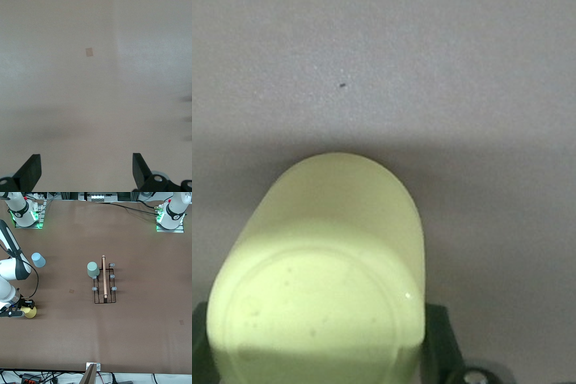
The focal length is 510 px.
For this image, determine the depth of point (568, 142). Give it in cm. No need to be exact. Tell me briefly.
Maybe 21 cm.
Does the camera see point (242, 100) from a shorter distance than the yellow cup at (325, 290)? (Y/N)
N
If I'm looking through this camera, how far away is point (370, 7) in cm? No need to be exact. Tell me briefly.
20 cm from the camera.
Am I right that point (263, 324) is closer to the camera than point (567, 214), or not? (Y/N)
Y
